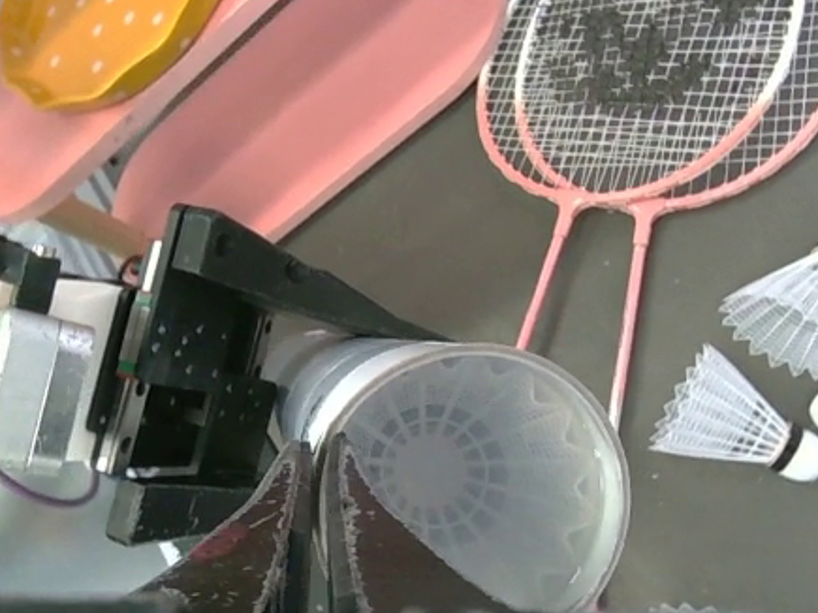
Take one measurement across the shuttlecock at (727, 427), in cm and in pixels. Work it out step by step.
Real size ≈ 8.0 cm
Edge pixels: (675, 393), (806, 480)
Size in the image = √((806 - 675)² + (480 - 393)²) = 157 px
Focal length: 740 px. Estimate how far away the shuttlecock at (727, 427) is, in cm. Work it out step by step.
Depth = focal length · real size / size in the image = 740 · 8.0 / 157 = 37.7 cm
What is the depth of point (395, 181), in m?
0.559
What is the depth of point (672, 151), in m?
0.449
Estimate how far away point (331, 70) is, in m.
0.579
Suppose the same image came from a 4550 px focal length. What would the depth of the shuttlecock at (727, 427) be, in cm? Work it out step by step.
Depth = focal length · real size / size in the image = 4550 · 8.0 / 157 = 231.8 cm
